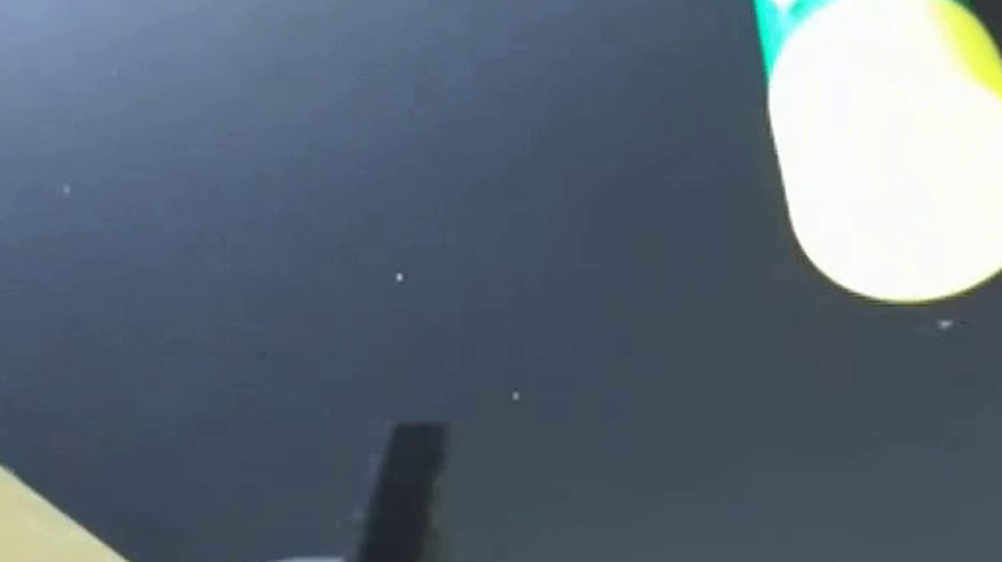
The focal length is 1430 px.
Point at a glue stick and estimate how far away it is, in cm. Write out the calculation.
Position in the image: (913, 157)
Opposite edges: (768, 110), (972, 12)
Apparent size = √((972 - 768)² + (110 - 12)²) = 226 px
Physical size ≈ 2.8 cm
Distance from the camera = focal length · physical size / apparent size = 1430 · 2.8 / 226 = 17.7 cm
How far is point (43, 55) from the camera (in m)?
0.29
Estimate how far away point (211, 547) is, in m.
0.36
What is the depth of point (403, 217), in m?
0.31
